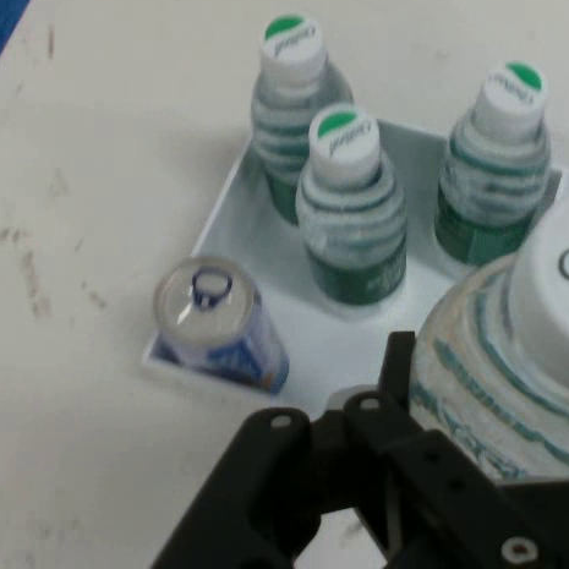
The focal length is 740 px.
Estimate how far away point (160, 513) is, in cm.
45.1
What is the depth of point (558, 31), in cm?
60.6
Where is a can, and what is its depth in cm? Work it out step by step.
Position in the image: (214, 324)
Edges: (172, 352), (265, 311)
Size in the image = sqrt((265 - 172)^2 + (352 - 311)^2) = 102 px
Physical size: about 4.9 cm
Distance from the camera = focal length * physical size / size in the image = 740 * 4.9 / 102 = 35.5 cm
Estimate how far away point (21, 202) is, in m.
0.533
